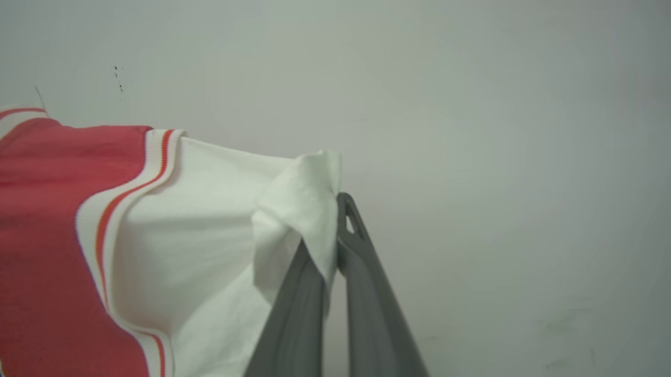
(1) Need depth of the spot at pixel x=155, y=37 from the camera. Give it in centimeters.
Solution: 33.2 cm
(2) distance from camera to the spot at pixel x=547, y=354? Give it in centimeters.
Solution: 40.1 cm
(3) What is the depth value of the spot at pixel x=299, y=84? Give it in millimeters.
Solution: 334 mm
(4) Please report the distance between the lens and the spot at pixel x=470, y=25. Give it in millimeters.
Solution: 319 mm
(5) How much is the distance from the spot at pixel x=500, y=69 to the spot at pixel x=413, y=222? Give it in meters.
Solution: 0.229 m
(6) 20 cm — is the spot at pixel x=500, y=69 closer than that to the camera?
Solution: nope
